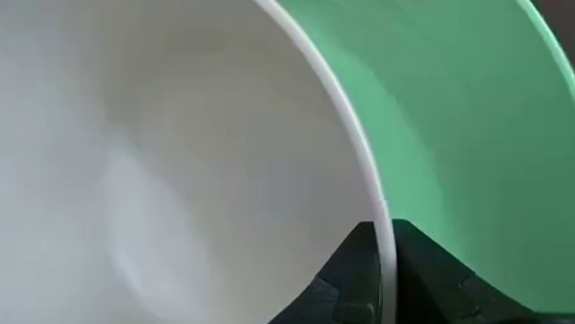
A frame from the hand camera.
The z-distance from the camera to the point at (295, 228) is 136 mm.
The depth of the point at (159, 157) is 157 mm.
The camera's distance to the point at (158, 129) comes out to 154 mm.
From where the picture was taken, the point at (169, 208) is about 158 mm away.
